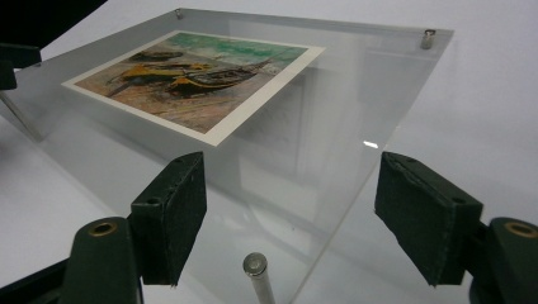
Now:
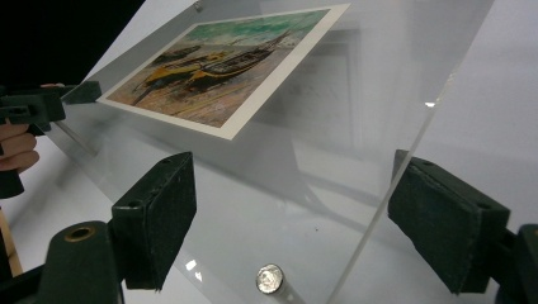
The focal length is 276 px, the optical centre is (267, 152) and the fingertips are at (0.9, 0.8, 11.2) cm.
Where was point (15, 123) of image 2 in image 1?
out of view
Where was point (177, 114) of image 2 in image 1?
[159, 114]
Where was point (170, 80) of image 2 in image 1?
[151, 80]
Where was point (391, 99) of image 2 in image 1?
[336, 133]
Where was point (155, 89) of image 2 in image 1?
[133, 85]
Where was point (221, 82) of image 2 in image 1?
[205, 92]
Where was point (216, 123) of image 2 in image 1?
[201, 129]
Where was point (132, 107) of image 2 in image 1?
[107, 98]
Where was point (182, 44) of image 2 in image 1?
[162, 47]
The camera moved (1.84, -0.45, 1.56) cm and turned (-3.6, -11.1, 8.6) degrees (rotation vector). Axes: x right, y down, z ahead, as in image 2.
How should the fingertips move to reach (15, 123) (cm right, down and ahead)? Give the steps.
In image 1: out of view, so can't triangulate
Depth ≈ 22.2 cm
Right of the camera ≈ -20.5 cm
Down from the camera ≈ -2.4 cm
From the fingertips = (right, down, depth) − fingertips = (-20.5, -2.4, 22.2) − (0.9, 0.8, 11.2) = (-21.4, -3.2, 11.0) cm
Would closing now pinch that exact spot? no
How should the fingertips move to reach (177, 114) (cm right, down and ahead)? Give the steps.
In image 1: (159, 114)
Lens distortion: small
With the camera's turn undone = (159, 114) rotated by (3.6, 11.1, -8.6) degrees = (211, 111)
Parallax in x = 211 − 177 = 34 px
Pixels from centre = 211 − 267 = -56 px
Depth = (focal length × move right − pixels from centre × move ahead) ÷ parallax = (276 × 1.84 − (-56) × 1.56) ÷ 34 = (507.84 − (-87.36)) ÷ 34 = 595.2 ÷ 34 = 17.5 cm
Right of the camera = (x − centre x) × depth ÷ focal length = (177 − 267) × 17.5 ÷ 276 = -5.7 cm
Down from the camera = (y − centre y) × depth ÷ focal length = (114 − 152) × 17.5 ÷ 276 = -2.4 cm
From the fingertips = (right, down, depth) − fingertips = (-5.7, -2.4, 17.5) − (0.9, 0.8, 11.2) = (-6.6, -3.2, 6.3) cm
Would closing now pinch that exact spot? no
